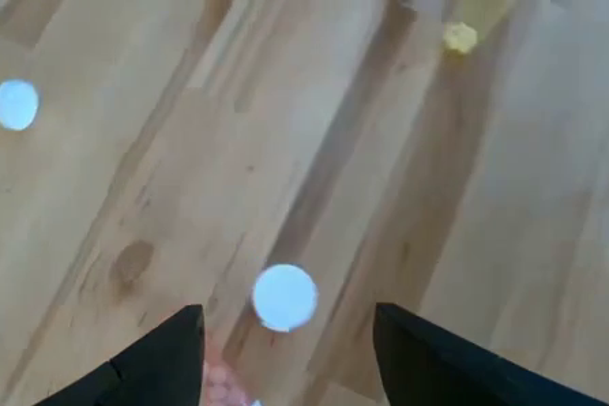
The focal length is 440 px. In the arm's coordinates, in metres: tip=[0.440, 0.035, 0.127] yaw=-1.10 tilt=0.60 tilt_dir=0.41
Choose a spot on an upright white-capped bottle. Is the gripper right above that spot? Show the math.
Upright white-capped bottle: pixel (285, 299)
Going straight down, the gripper lands at: (262, 337)
Offset right in the picture ≈ 0.005 m
Offset up in the picture ≈ 0.013 m
Picture right, in the arm's axes = (cos(yaw), sin(yaw)) = (cos(-1.10), sin(-1.10)) = (0.454, -0.891)
Picture up, in the arm's axes = (-sin(yaw), cos(yaw)) = (0.891, 0.454)
Move = offset right × picture right + offset up × picture up = 0.005 × (0.454, -0.891) + 0.013 × (0.891, 0.454) = (0.014, 0.001) m
Target = tip + move = (0.440, 0.035) + (0.014, 0.001) = (0.454, 0.036) m
Length of the move = √(0.014² + 0.001²) = 0.014 m
Lined up (within 0.02 m)? 0.014 < 0.02, so yes
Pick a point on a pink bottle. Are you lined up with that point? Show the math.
Pink bottle: pixel (225, 399)
Going straight down, the gripper lands at: (262, 337)
Offset right in the picture ≈ -0.019 m
Offset up in the picture ≈ -0.032 m
Picture right, in the arm's axes = (cos(yaw), sin(yaw)) = (cos(-1.10), sin(-1.10)) = (0.454, -0.891)
Picture up, in the arm's axes = (-sin(yaw), cos(yaw)) = (0.891, 0.454)
Move = offset right × picture right + offset up × picture up = -0.019 × (0.454, -0.891) + (-0.032) × (0.891, 0.454) = (-0.037, 0.002) m
Target = tip + move = (0.440, 0.035) + (-0.037, 0.002) = (0.403, 0.037) m
Length of the move = √((-0.037)² + 0.002²) = 0.037 m
Lined up (within 0.02 m)? 0.037 ≥ 0.02, so no
